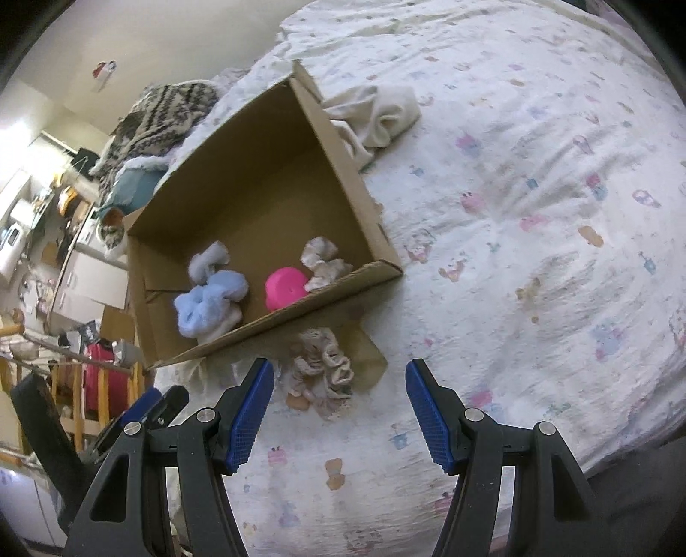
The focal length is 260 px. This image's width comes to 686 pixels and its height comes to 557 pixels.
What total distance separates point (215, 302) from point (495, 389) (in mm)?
263

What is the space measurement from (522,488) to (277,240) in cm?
29.0

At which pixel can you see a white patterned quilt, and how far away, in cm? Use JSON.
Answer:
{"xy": [535, 214], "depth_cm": 17.0}

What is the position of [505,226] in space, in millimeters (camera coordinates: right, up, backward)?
(141, 61, -189)

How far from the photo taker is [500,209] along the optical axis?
19.8cm

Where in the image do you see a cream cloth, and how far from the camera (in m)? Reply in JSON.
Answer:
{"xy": [377, 115], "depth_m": 0.235}

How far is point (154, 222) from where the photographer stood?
0.269 meters

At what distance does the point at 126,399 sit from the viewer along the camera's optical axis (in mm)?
1168

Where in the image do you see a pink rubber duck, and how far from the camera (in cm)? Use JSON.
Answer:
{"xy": [283, 288], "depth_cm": 23.9}

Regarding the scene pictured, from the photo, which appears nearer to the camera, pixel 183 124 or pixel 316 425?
pixel 316 425

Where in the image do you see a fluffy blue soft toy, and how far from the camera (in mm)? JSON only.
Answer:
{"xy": [210, 300], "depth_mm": 253}

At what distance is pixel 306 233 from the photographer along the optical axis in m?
0.268

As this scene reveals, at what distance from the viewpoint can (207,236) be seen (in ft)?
1.078

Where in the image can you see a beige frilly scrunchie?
(324, 368)

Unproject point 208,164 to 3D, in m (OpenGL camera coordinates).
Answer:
(-0.139, 0.140, -0.227)

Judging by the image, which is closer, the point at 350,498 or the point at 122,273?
the point at 350,498

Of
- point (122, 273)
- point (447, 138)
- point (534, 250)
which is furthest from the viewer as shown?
point (122, 273)

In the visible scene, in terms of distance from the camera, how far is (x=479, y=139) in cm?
20.9

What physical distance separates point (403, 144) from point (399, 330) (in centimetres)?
21.4

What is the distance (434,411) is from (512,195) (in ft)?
0.697

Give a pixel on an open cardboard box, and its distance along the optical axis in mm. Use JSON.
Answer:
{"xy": [325, 142], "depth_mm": 160}

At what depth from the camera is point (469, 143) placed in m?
0.216

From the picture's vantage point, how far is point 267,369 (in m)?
0.109
